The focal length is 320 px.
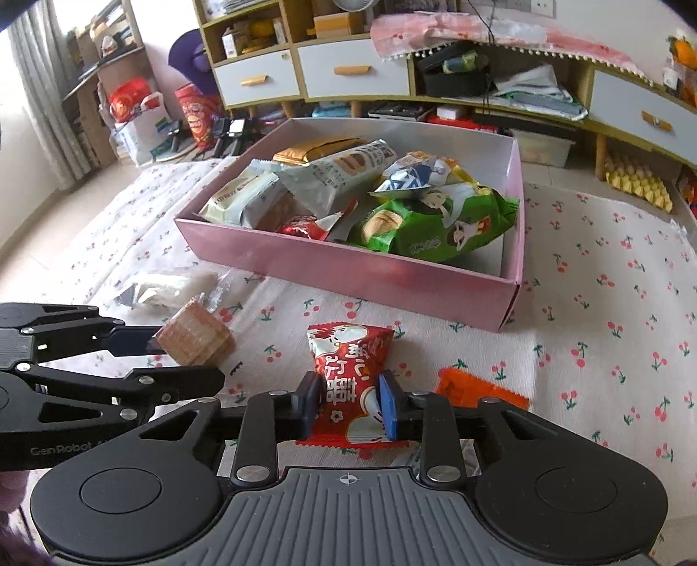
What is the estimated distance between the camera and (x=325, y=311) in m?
0.214

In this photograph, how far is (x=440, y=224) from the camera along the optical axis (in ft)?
0.617

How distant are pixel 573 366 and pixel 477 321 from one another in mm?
69

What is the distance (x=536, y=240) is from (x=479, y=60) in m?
0.813

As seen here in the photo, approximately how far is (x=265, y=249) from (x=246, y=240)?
1.6 centimetres

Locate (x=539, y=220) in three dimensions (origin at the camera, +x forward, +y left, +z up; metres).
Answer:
(0.241, -0.164, 0.069)

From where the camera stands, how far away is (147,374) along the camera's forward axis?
124 millimetres

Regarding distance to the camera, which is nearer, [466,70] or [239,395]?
[239,395]

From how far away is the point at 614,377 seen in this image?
0.147 metres

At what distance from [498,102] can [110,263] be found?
3.227ft

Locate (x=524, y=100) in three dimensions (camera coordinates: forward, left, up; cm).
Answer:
(70.2, -50.0, 57.1)

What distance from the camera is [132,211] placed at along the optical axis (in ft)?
1.220

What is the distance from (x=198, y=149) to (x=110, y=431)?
5.318 ft

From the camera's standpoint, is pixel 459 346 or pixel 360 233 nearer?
pixel 459 346

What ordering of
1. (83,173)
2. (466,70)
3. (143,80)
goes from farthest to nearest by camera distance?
1. (83,173)
2. (143,80)
3. (466,70)

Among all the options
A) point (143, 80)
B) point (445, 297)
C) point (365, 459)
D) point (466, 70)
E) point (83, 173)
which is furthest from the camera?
point (83, 173)

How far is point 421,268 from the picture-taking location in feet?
0.558

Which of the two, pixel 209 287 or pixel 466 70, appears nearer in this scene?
pixel 209 287

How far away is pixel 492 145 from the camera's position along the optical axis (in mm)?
272

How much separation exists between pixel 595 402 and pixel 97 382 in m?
0.250

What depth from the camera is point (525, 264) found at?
214 mm

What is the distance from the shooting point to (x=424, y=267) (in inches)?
6.66

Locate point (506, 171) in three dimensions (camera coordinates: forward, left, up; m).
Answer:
(0.282, -0.158, 0.130)
